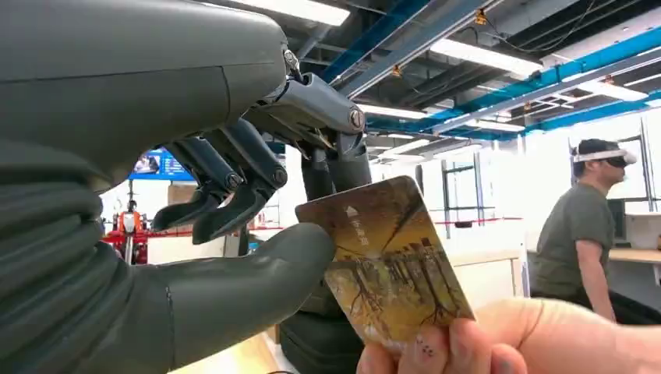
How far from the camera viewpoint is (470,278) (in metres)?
0.436

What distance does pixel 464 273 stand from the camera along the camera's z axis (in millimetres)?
433

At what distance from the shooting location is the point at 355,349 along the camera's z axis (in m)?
0.564

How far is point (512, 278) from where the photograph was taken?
46.3 centimetres

